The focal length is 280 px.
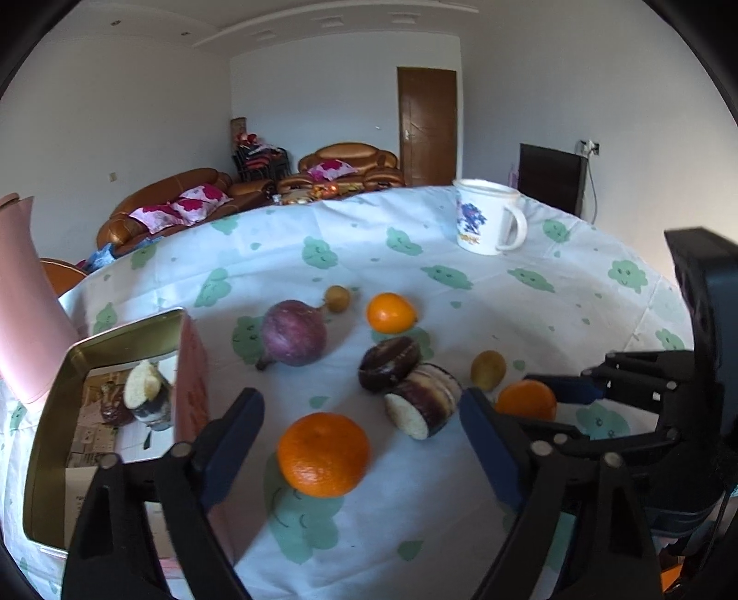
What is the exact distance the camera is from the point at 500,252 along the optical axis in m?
0.368

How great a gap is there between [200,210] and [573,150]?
9.731 feet

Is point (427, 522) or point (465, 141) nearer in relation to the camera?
point (427, 522)

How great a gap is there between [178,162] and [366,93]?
8.919 ft

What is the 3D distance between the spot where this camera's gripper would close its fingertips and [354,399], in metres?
0.058

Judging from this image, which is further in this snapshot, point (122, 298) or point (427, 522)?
point (122, 298)

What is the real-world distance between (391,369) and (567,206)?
154.9 centimetres

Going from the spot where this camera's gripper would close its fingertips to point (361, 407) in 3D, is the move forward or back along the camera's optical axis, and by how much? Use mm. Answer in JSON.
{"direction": "forward", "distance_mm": 48}

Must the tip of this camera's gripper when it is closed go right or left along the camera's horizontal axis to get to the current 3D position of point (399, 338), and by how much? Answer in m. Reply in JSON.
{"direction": "right", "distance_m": 0.026}

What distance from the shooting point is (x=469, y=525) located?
108 mm

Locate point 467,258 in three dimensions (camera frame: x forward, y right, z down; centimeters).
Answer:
(36.0, 14.5, -7.8)

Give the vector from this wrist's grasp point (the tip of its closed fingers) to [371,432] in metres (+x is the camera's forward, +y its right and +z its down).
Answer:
(0.032, 0.007, 0.037)

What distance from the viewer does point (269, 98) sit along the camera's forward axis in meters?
3.170

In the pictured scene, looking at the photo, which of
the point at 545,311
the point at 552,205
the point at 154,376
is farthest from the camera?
the point at 552,205

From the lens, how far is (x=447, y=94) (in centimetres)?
305.1

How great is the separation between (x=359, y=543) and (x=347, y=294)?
0.679ft

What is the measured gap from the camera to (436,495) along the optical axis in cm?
12.6

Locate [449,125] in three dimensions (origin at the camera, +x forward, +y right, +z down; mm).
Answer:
(3352, 1315, -2825)

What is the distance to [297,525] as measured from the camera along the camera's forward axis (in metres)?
0.115

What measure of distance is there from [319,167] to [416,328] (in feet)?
11.432

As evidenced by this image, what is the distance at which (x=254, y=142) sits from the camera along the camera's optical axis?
3.374 meters

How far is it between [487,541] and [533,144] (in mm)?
2532

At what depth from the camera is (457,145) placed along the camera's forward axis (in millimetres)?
3515

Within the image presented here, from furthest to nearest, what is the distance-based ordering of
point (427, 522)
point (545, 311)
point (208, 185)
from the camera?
point (208, 185), point (545, 311), point (427, 522)

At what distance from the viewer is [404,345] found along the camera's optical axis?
0.592 ft

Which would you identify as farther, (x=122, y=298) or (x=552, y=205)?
(x=552, y=205)

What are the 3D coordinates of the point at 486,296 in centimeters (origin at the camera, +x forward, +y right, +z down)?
(27.8, 13.3, -2.0)
